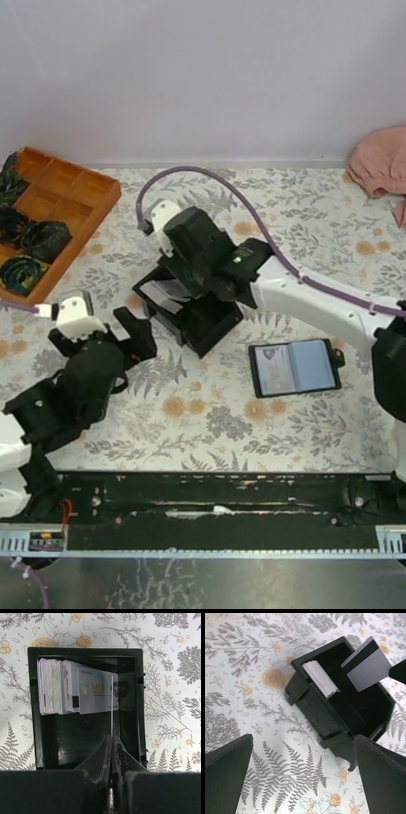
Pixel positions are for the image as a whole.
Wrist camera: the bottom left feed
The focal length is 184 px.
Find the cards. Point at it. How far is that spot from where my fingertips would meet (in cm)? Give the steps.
Where the fingertips would meet: at (111, 739), depth ~ 14.9 cm
Cards: at (52, 687), depth ~ 18.2 cm
Ahead = object depth - fingertip depth = 18.2 - 14.9 = 3.3 cm
Right of the fingertips ~ -6.0 cm
Down from the fingertips ~ -4.7 cm
Distance = sqrt(ahead**2 + right**2 + down**2) = sqrt(3.3**2 + (-6.0)**2 + (-4.7)**2) = 8.3 cm
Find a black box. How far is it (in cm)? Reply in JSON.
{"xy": [38, 732], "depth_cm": 18.6}
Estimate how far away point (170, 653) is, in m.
0.29
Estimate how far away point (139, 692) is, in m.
0.20
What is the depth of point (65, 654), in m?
0.18
